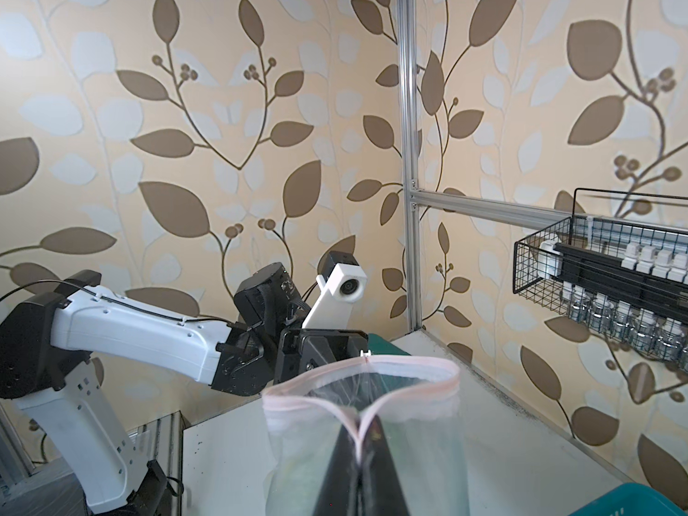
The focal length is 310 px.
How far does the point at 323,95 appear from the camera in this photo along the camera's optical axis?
0.808 metres

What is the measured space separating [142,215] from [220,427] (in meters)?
0.501

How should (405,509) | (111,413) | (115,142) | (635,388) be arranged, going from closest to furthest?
(405,509) → (111,413) → (635,388) → (115,142)

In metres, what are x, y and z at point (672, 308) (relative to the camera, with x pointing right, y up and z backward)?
(0.357, -0.052, -0.324)

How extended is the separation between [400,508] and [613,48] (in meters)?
0.647

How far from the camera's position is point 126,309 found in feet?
1.270

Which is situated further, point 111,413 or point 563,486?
point 563,486

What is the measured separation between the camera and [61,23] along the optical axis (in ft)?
1.908

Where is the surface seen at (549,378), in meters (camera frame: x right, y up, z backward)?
(0.447, -0.245, -0.660)

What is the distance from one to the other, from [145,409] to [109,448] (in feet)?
1.337

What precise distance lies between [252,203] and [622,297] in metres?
0.729

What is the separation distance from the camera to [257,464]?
0.663m

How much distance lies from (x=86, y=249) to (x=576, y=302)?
2.930ft

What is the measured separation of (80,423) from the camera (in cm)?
40.6

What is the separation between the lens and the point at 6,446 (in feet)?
2.166

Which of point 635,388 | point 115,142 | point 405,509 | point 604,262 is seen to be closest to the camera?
point 405,509

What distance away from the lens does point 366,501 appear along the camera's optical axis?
6.2 centimetres

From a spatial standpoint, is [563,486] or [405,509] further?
[563,486]

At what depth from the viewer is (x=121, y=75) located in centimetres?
63.2

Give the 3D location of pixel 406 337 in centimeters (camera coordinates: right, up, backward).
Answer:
(20.7, -24.1, -100.9)

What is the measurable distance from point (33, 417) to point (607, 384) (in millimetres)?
878

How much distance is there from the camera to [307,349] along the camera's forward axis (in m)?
0.321

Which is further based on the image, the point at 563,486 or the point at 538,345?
the point at 538,345
